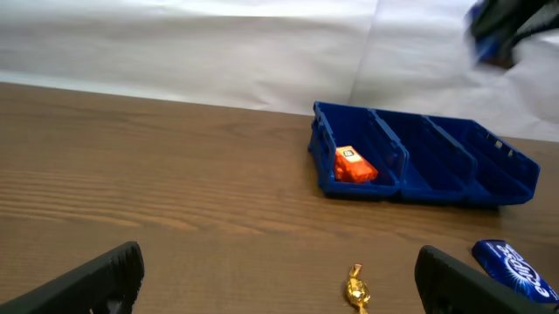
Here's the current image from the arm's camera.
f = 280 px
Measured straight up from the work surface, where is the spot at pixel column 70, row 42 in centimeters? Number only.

9.5

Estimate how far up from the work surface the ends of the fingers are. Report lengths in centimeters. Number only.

16.7

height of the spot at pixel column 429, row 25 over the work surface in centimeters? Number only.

21.3

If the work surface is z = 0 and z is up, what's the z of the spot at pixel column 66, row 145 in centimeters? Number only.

0.0

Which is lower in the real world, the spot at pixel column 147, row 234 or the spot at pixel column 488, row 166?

spot at pixel column 147, row 234

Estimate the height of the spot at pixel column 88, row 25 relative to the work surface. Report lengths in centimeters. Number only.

13.0

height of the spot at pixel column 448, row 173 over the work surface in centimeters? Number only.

4.3

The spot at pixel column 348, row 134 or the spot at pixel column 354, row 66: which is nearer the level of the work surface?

spot at pixel column 348, row 134

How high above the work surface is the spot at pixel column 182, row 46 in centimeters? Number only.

11.3

